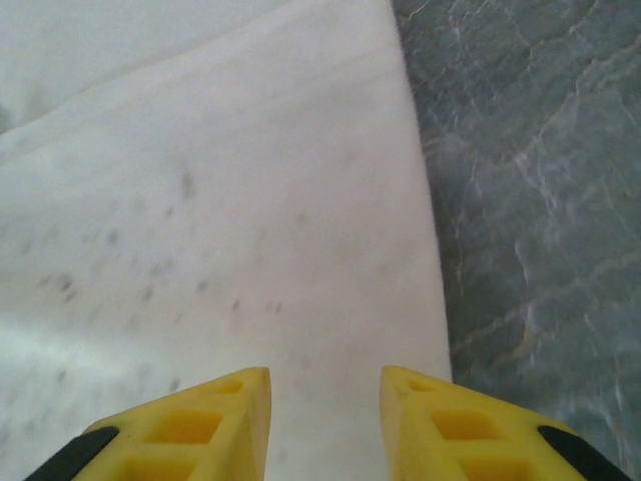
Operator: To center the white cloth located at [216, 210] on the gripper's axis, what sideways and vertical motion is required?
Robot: Left: 0.034 meters, up: 0.026 meters.
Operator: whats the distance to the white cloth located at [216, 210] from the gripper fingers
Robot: Roughly 0.063 meters.
